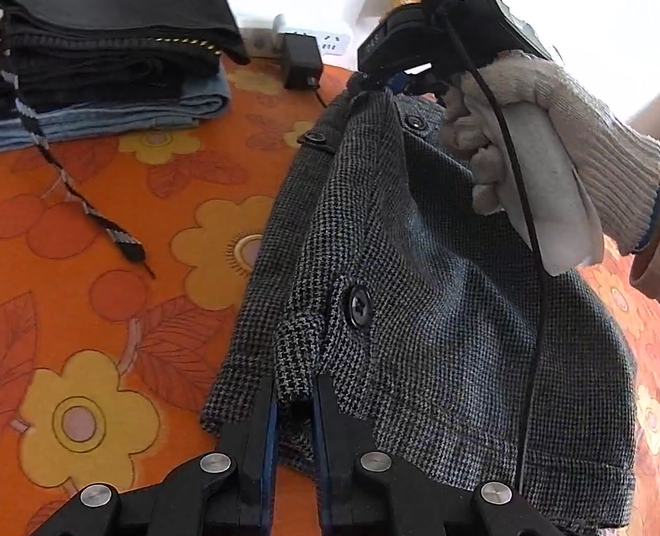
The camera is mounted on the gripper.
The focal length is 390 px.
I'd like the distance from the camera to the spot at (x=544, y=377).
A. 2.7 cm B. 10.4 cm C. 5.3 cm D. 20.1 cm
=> D
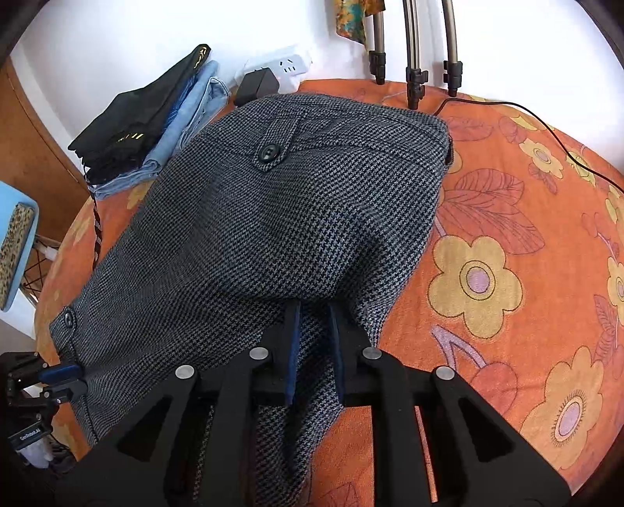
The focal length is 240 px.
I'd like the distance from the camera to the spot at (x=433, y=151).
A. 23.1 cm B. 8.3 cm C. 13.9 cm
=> C
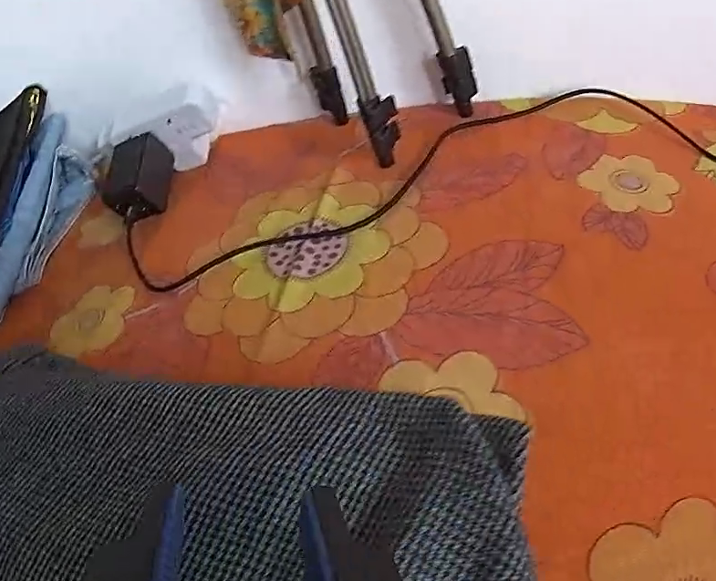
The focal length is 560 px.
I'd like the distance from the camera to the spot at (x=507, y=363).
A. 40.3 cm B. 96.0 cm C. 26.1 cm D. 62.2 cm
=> C
